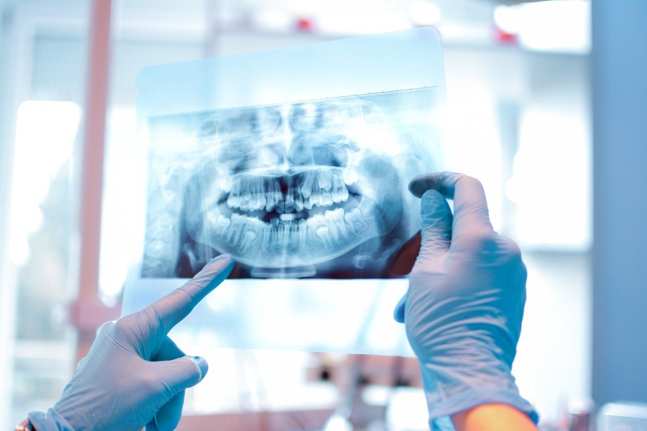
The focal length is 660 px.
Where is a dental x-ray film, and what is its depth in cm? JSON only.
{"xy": [292, 177], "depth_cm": 52.0}
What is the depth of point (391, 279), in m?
0.48
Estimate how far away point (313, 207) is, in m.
0.51
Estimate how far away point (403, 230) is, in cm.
48.6
